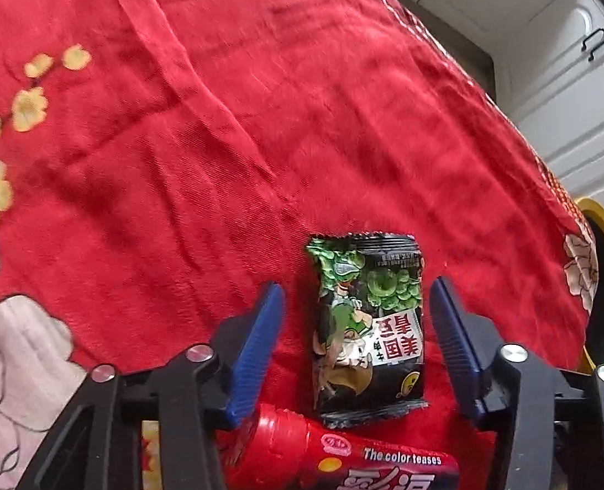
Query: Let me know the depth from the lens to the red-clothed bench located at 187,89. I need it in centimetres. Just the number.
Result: 13.5
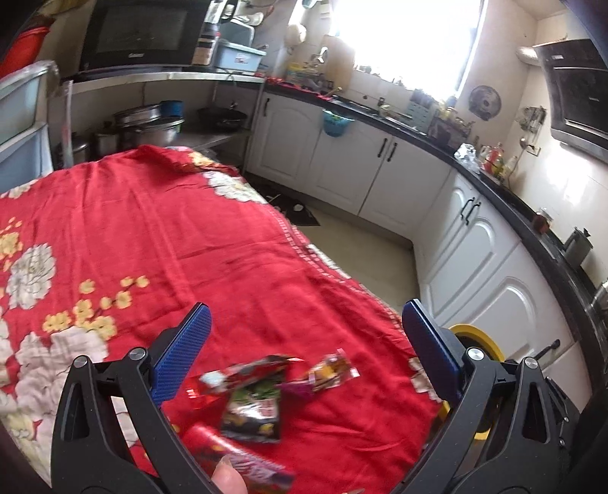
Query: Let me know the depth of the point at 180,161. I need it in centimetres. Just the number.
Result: 40.1
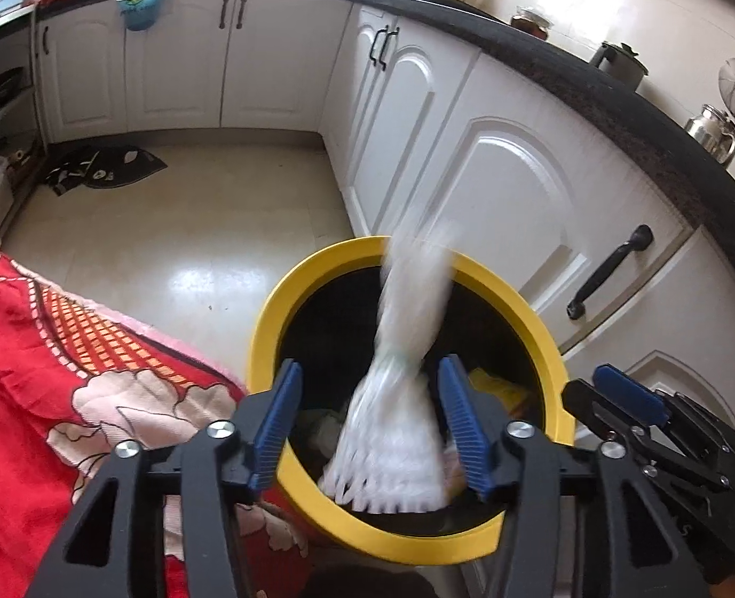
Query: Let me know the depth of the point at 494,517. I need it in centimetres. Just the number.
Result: 18.6
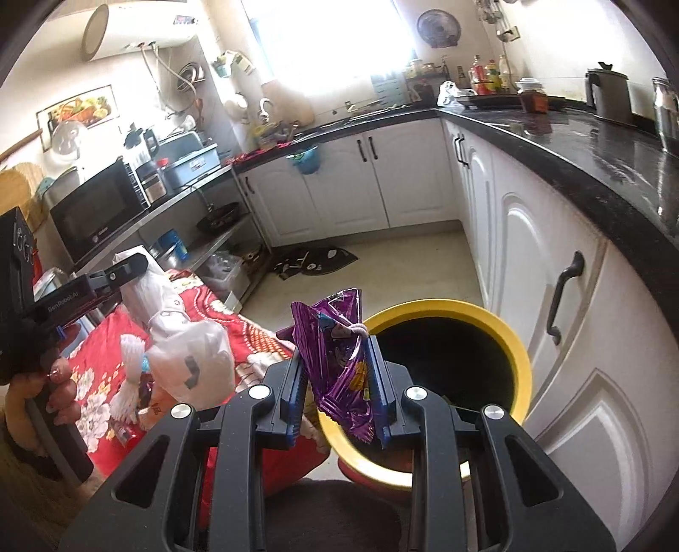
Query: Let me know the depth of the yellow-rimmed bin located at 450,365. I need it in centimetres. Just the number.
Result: 39.3
